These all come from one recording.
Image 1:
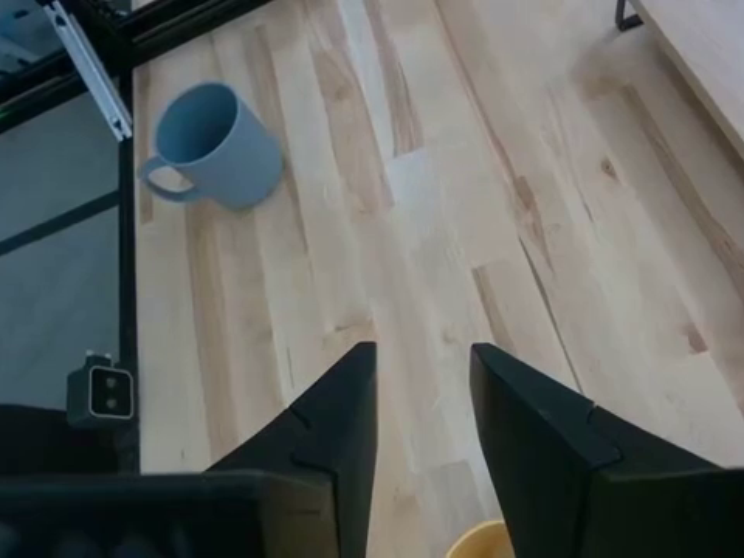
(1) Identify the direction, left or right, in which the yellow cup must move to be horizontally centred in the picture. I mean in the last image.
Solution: left
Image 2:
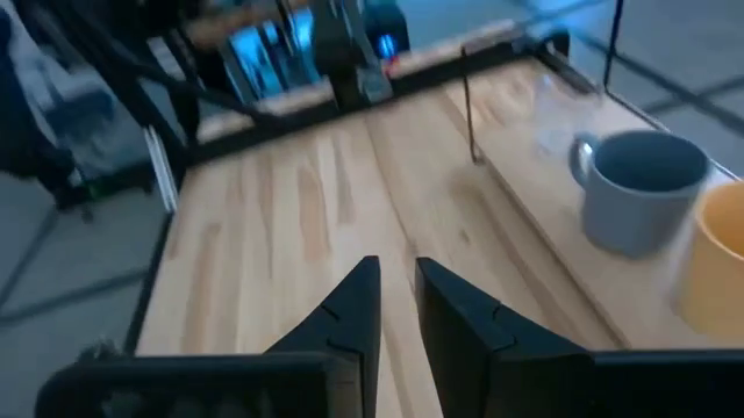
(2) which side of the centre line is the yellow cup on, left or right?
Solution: right
